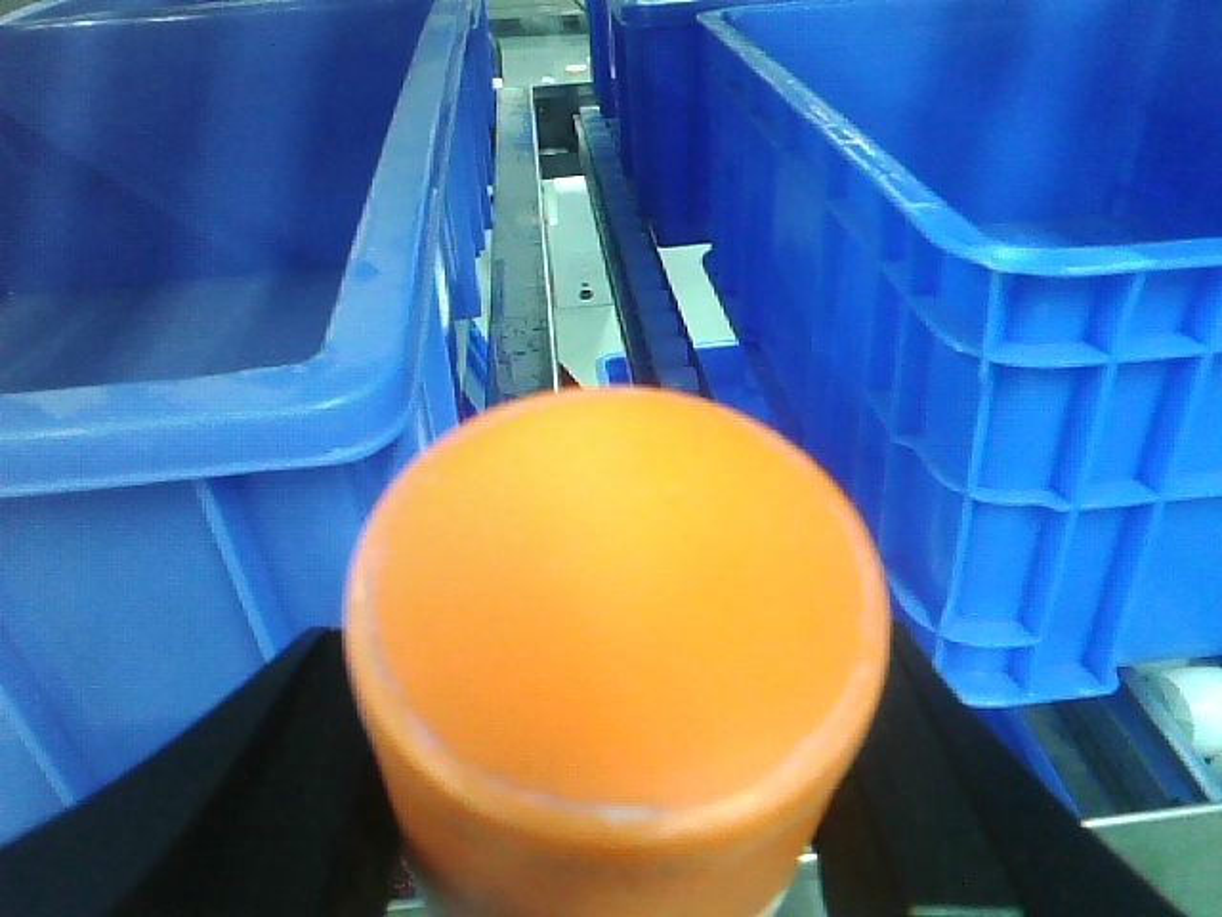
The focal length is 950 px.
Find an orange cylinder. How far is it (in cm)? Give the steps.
Location: (615, 575)
Endpoints: (346, 652), (888, 652)
Span in the image = 888 − 346 = 542 px
Actual span ≈ 4.5 cm
Depth = focal length × actual span / span in the image = 950 × 4.5 / 542 = 7.9 cm
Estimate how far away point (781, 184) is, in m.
0.42
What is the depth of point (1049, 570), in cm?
29.1
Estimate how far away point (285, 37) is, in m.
0.58
